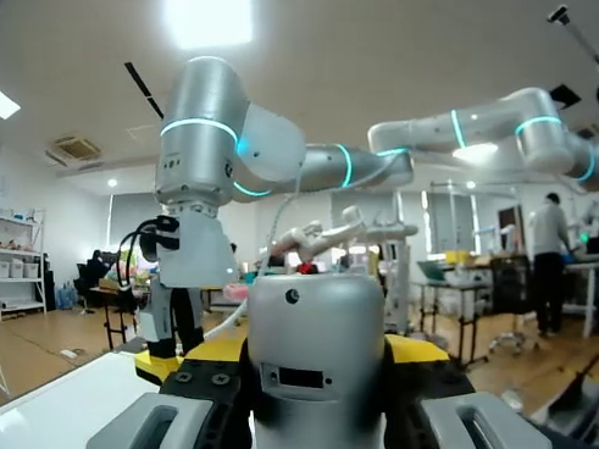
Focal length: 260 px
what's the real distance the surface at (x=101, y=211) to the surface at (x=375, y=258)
536.8 cm
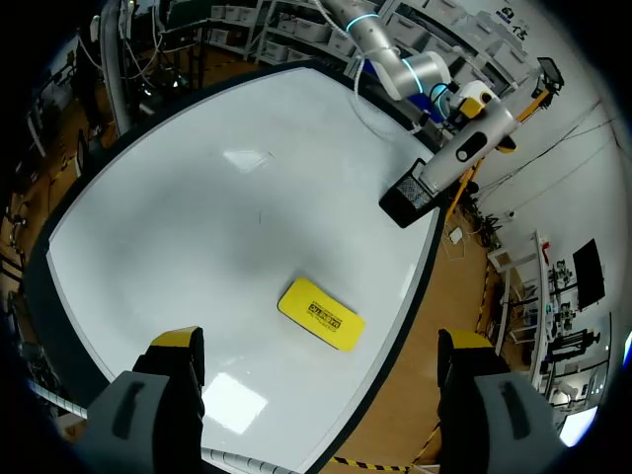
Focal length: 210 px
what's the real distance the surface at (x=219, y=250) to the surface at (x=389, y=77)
49.1 cm
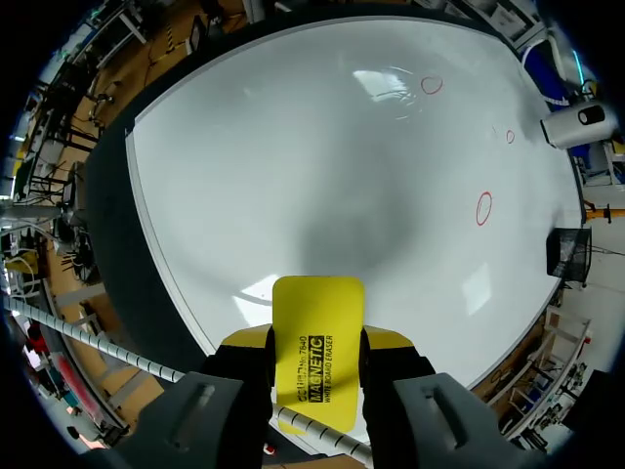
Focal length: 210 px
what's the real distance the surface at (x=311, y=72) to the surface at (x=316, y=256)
19.2 cm
